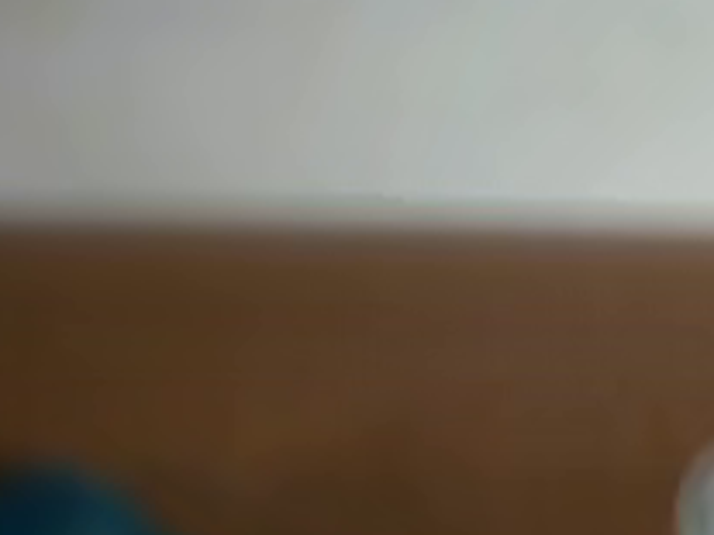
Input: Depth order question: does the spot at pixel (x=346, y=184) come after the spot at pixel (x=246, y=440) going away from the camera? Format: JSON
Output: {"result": true}
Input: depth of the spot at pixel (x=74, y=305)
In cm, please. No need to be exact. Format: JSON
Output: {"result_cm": 54}
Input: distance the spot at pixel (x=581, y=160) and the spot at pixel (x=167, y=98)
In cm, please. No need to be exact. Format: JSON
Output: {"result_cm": 19}
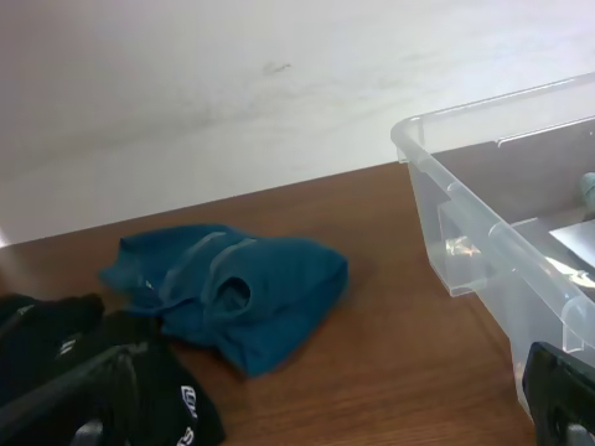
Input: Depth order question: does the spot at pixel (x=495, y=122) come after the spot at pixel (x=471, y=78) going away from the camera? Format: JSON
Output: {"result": false}
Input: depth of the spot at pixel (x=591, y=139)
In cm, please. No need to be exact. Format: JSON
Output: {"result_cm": 35}
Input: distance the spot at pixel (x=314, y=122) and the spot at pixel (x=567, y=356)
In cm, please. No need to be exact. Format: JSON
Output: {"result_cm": 54}
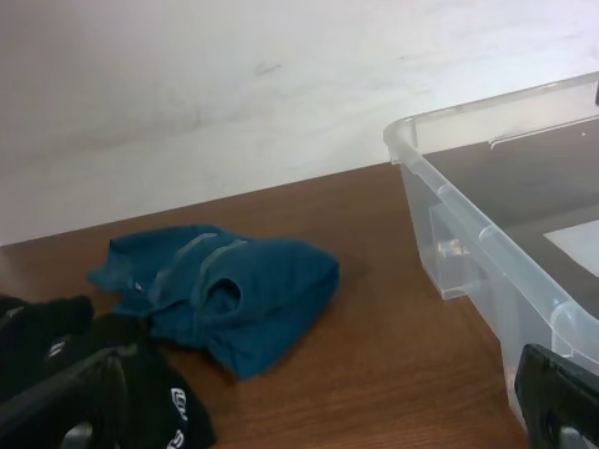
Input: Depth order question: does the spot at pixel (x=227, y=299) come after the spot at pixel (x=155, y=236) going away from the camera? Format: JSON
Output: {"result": false}
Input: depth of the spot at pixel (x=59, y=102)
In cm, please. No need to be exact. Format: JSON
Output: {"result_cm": 58}
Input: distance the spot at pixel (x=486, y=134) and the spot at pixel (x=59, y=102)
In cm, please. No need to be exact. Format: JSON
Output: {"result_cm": 55}
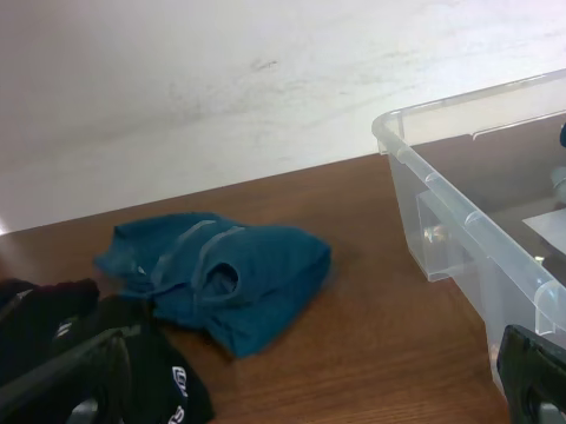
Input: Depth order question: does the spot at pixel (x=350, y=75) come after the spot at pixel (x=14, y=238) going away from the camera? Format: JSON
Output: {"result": false}
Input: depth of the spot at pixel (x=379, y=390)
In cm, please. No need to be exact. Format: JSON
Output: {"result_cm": 26}
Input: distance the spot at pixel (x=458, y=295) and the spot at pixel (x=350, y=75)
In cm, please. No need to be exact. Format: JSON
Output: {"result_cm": 37}
